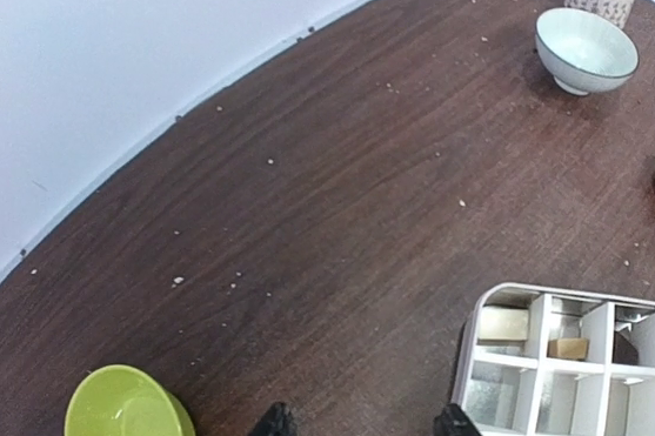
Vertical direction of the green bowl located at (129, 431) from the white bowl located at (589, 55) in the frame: down
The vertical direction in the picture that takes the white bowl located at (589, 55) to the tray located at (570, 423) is down.
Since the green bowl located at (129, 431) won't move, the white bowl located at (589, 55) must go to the left in the image to meet it.
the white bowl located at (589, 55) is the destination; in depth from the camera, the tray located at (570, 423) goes farther
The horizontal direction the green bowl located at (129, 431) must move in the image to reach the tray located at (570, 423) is right.
